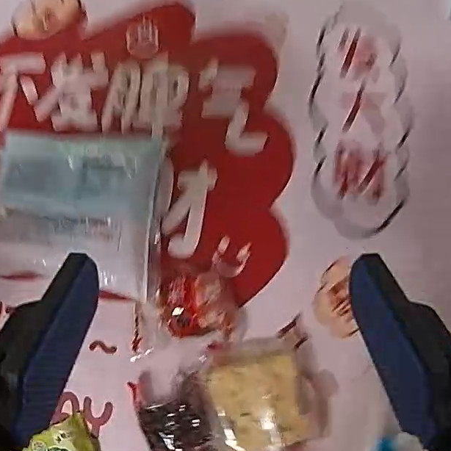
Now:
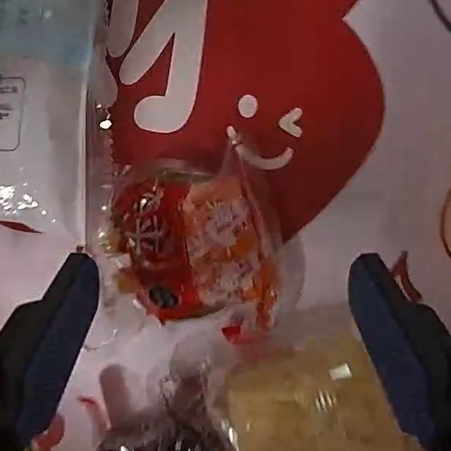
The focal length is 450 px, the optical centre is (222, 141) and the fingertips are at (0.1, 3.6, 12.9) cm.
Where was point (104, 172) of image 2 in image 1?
[155, 272]
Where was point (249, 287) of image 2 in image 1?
[221, 321]
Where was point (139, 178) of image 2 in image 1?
[172, 273]
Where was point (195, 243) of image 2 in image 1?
[198, 299]
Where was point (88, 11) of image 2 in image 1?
[150, 195]
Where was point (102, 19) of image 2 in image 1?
[154, 198]
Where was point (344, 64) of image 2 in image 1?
[270, 226]
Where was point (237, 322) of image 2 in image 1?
[215, 342]
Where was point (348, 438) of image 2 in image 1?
[276, 402]
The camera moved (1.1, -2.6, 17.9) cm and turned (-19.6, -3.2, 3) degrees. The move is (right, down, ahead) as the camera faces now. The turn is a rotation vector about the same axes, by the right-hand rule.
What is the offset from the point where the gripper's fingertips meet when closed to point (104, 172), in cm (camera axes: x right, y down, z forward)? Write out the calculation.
Match in image 1: (155, 272)
Lens distortion: small
Corrected for the turn = (155, 272) rotated by (19.6, 3.2, -3) degrees = (186, 117)
Disparity in x = 186 - 104 = 82 px
Pixels from centre = 186 - 222 = -36 px
Depth = (focal length * move right - pixels from centre * move ahead) / disparity = (450 * 1.1 - (-36) * 17.9) / 82 = (495 - (-644.4)) / 82 = 1139.4 / 82 = 13.9 cm
Right of the camera = (x - centre x) * depth / focal length = (104 - 222) * 13.9 / 450 = -3.6 cm
Down from the camera = (y - centre y) * depth / focal length = (172 - 141) * 13.9 / 450 = 1.0 cm
From the fingertips = (right, down, depth) - fingertips = (-3.6, 1.0, 13.9) - (0.1, 3.6, 12.9) = (-3.7, -2.6, 1.0) cm
If I closed now, would that point be between the fingertips? no
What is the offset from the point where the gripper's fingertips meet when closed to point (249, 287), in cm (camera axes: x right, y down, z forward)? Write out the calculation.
Match in image 1: (221, 321)
Lens distortion: too large to triangulate
Depth by eye ≈ 12.7 cm
Right of the camera ≈ 0.8 cm
Down from the camera ≈ 4.3 cm
From the fingertips = (right, down, depth) - fingertips = (0.8, 4.3, 12.7) - (0.1, 3.6, 12.9) = (0.7, 0.7, -0.2) cm
If I closed now, would that point be between the fingertips? yes
